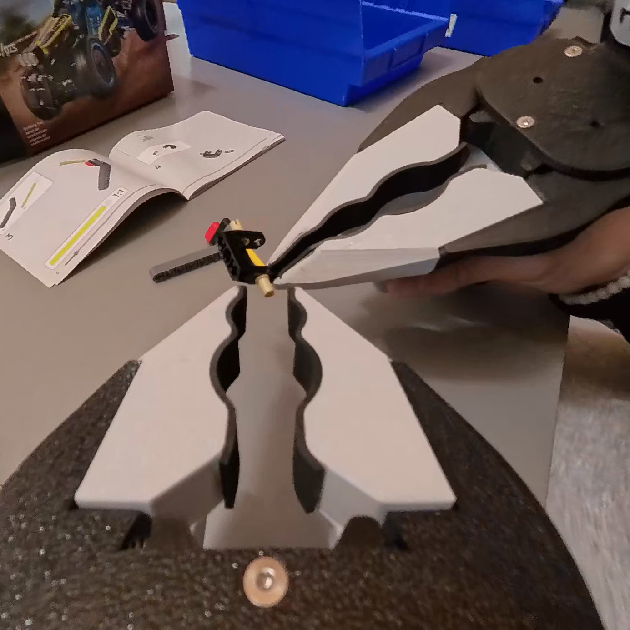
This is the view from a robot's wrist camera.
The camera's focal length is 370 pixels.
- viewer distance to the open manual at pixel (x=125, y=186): 10.2 inches
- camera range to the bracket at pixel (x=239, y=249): 5.9 inches
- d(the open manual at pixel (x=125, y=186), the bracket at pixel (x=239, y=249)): 6.6 inches
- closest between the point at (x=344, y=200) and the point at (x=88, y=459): The point at (x=88, y=459)
